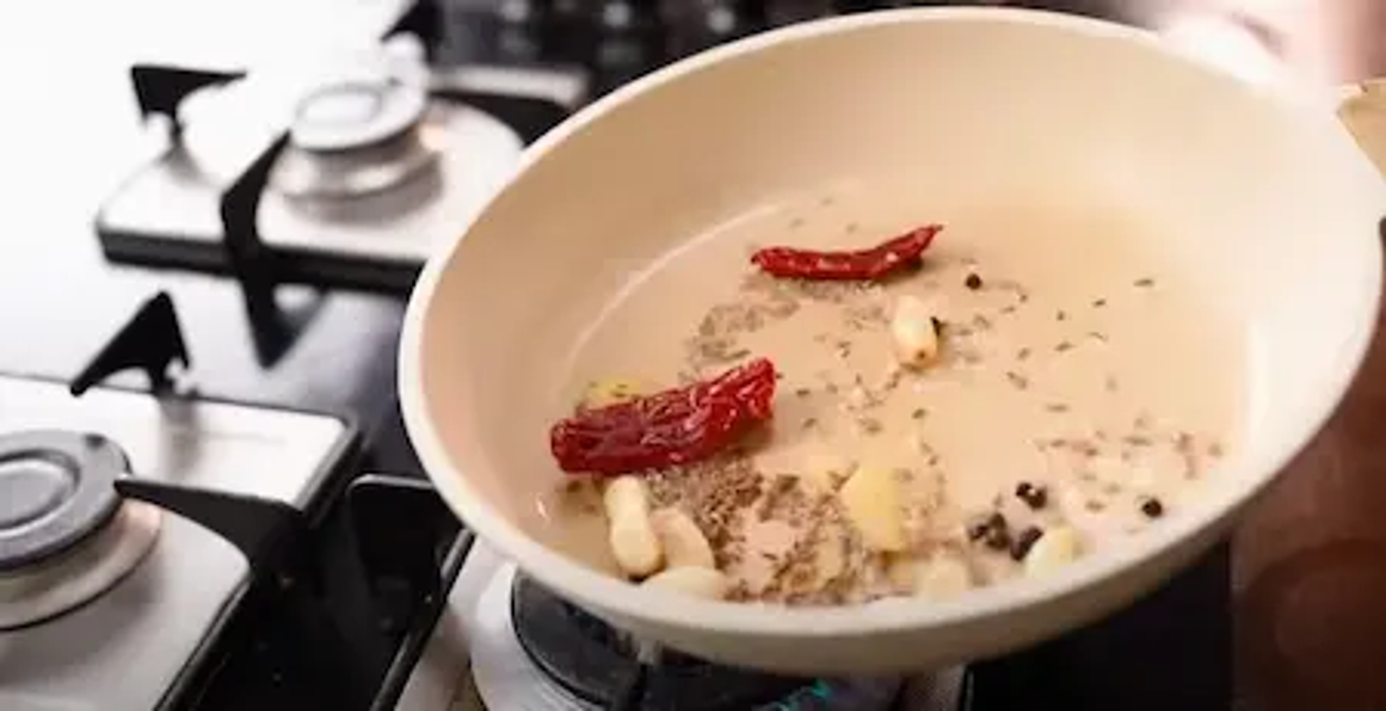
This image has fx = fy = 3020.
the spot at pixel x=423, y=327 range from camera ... 35.6 inches
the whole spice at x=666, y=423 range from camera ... 36.3 inches
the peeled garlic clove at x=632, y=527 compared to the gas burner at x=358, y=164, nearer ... The peeled garlic clove
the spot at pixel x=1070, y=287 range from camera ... 38.4 inches
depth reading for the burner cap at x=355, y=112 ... 46.4 inches
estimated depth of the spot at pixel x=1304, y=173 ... 36.6 inches
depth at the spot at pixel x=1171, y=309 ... 37.6 inches
